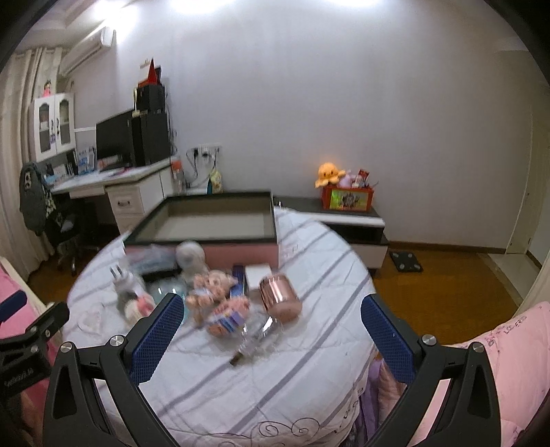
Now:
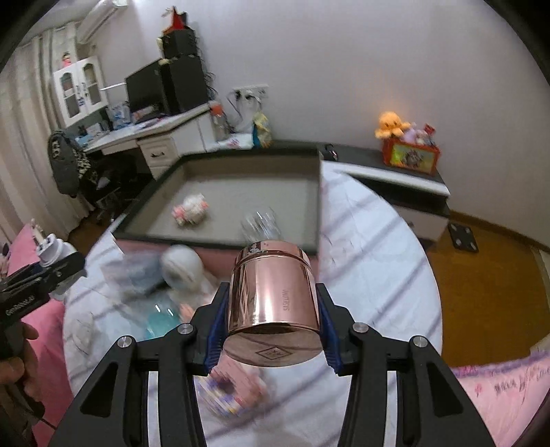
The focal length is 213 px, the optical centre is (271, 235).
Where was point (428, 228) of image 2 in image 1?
[370, 257]
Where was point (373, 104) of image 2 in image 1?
[313, 157]
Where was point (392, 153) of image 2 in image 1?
[331, 198]
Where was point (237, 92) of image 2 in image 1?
[195, 150]
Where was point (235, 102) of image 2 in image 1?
[193, 159]
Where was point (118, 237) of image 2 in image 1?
[129, 244]
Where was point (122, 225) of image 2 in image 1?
[130, 237]
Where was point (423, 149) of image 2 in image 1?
[358, 191]
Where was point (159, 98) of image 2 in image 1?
[126, 148]
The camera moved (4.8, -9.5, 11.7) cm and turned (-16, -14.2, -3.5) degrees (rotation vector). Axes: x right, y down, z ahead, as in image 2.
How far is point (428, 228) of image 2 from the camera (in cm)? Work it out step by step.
In image 1: (370, 257)
Lens distortion: too large to triangulate
Depth ≈ 95.9 cm
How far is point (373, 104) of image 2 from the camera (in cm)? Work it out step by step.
In image 1: (313, 157)
Lens distortion: too large to triangulate
Depth ≈ 95.3 cm
